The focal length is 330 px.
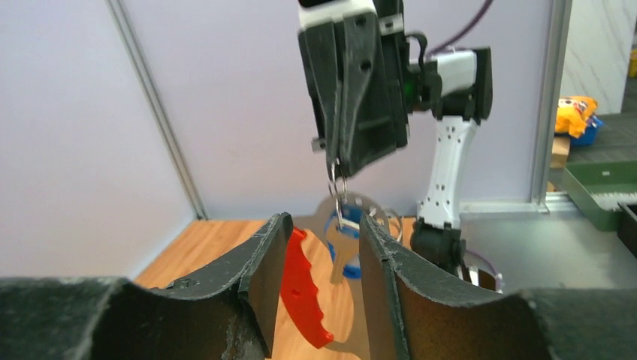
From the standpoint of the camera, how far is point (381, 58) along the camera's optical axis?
0.23 m

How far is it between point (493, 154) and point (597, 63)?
331.2 centimetres

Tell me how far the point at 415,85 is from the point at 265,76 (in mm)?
594

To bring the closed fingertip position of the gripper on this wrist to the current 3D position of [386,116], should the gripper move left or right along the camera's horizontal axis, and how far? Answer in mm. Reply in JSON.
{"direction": "right", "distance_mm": 47}

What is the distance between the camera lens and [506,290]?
0.60 m

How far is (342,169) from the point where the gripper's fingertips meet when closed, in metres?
0.04

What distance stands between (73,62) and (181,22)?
266 mm

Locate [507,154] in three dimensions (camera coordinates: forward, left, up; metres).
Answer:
(0.794, -0.450, 0.070)

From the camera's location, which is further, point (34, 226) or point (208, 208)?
point (208, 208)

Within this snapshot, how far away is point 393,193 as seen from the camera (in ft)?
3.03

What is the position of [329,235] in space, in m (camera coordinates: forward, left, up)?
(0.178, -0.003, -0.029)

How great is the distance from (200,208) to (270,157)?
0.35m

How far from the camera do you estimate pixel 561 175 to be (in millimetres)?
860

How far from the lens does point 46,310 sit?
0.103 ft

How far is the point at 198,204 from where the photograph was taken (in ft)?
3.63

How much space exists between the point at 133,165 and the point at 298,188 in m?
0.46

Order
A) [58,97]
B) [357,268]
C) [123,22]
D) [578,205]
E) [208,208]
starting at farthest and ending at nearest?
[208,208]
[123,22]
[578,205]
[58,97]
[357,268]

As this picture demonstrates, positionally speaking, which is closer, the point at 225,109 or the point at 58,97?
the point at 58,97

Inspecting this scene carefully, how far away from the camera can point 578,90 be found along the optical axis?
3190 mm

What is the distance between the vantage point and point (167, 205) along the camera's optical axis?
39.26 inches

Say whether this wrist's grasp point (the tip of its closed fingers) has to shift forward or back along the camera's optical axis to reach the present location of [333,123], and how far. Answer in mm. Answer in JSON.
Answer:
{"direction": "forward", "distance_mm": 47}

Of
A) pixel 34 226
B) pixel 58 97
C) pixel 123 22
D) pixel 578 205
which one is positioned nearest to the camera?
pixel 34 226

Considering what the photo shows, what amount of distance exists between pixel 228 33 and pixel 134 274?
0.68 metres

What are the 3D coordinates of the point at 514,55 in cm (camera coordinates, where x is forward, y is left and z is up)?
(69.2, -40.8, 27.4)

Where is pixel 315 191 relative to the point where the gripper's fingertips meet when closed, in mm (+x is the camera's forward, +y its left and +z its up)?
(834, 27, -8)

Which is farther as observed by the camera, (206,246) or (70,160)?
(206,246)

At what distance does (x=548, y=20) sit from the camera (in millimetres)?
650
